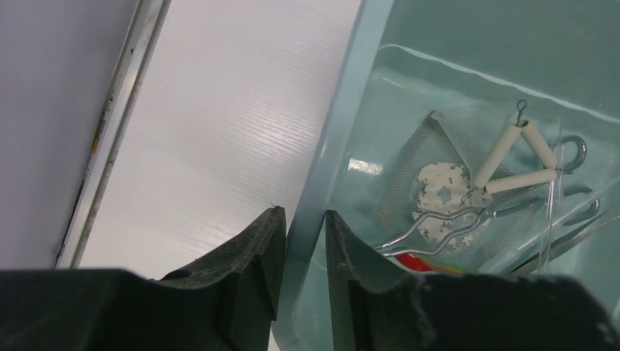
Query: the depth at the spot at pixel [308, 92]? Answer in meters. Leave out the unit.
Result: 0.280
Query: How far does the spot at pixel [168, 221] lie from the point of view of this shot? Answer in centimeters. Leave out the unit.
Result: 28.4
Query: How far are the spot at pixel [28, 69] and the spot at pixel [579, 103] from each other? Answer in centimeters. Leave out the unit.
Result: 41.4
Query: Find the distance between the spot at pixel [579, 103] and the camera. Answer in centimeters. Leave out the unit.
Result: 25.5
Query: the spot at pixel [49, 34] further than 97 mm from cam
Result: yep
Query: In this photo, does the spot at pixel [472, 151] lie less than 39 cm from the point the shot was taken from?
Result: yep
